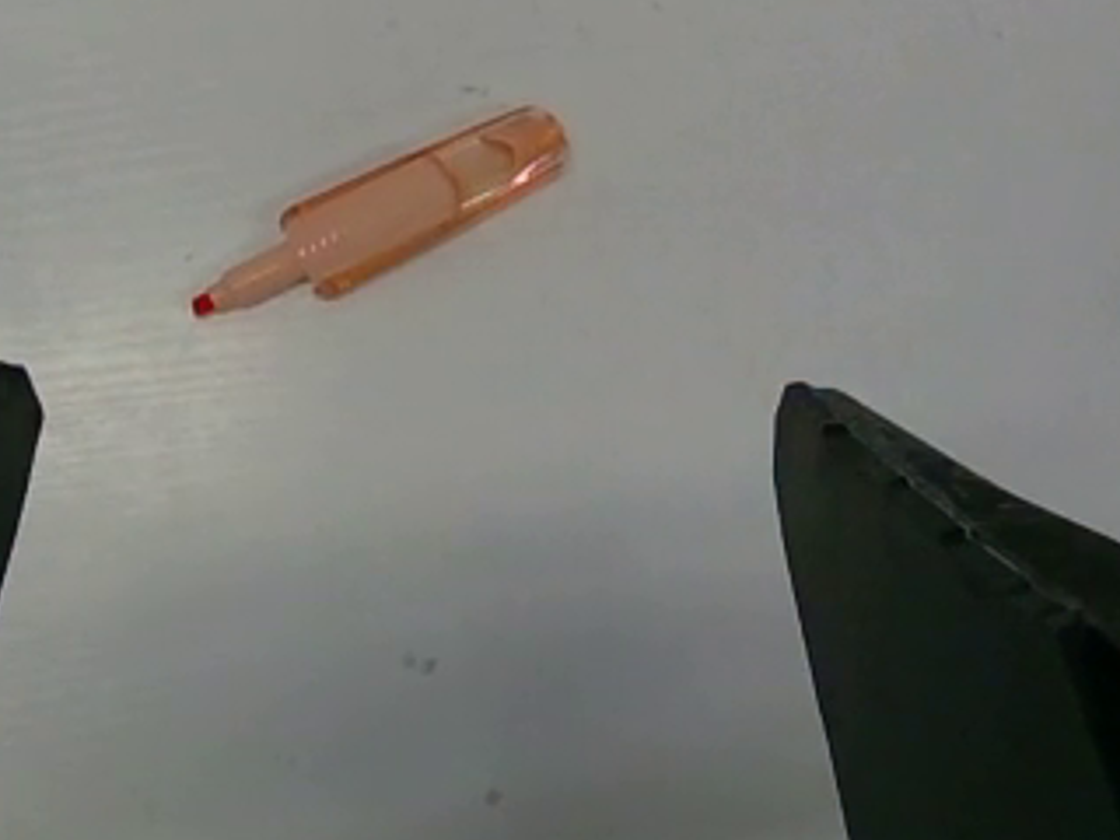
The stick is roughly 2.7 centimeters across.
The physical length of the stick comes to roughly 11.6 centimeters.
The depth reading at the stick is 37.7 centimeters.
